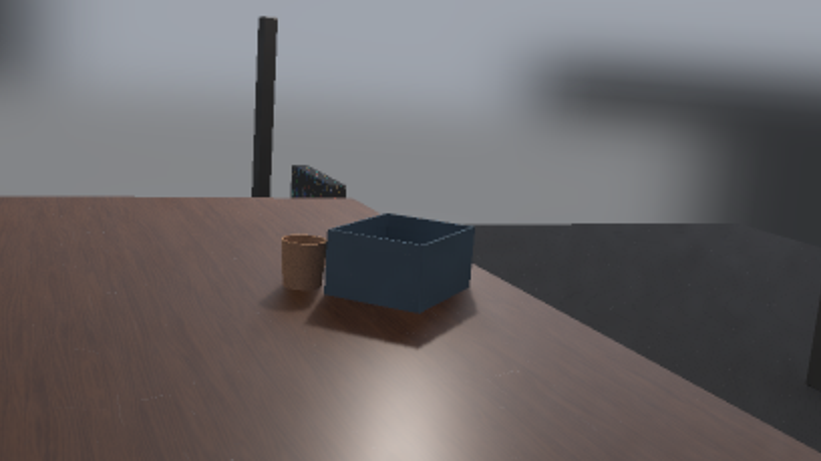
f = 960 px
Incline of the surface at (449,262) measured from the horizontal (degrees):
90°
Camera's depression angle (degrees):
11°
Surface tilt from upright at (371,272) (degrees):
0°
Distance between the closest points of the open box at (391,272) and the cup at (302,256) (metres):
0.013 m
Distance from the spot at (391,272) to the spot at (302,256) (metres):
0.110 m
